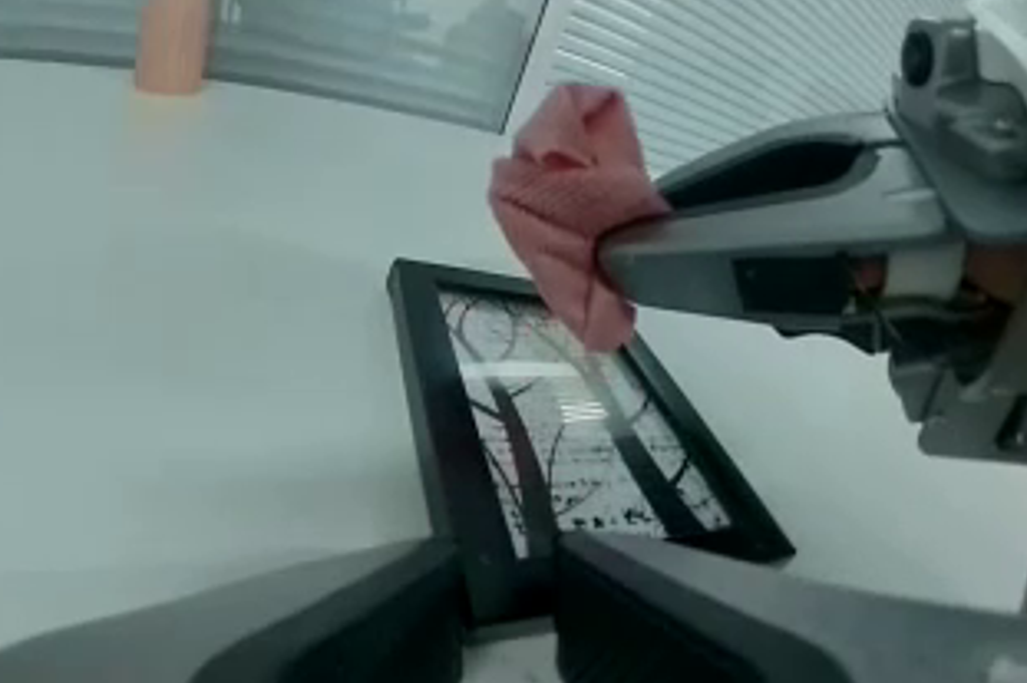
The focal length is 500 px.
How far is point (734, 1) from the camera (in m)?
0.59
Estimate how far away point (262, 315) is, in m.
0.17
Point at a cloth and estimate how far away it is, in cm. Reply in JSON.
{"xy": [569, 209], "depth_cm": 15.7}
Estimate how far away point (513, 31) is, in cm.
51.8
